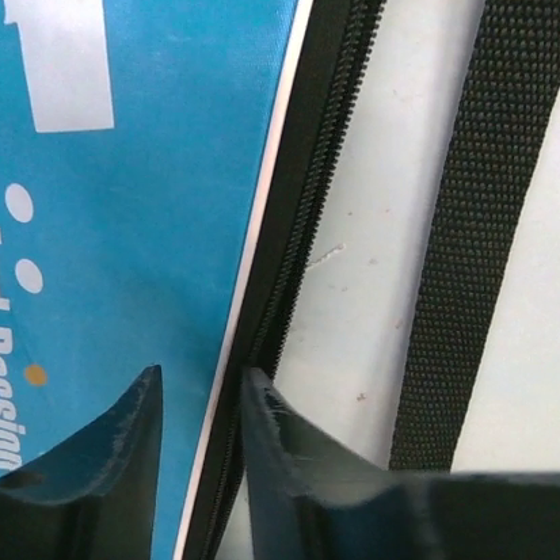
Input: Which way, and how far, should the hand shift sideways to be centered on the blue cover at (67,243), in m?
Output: left: 0.041 m
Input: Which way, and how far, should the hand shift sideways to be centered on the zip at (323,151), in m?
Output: right: 0.029 m
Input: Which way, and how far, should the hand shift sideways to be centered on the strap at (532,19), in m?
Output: right: 0.066 m
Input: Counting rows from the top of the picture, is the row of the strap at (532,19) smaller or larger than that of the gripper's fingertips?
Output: smaller
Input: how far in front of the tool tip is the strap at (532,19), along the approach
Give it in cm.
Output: 3.0 cm
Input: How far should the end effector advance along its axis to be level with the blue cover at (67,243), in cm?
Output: 3.6 cm
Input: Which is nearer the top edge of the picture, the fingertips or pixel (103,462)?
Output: the fingertips
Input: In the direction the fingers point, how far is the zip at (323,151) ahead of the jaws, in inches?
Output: 1.1 in
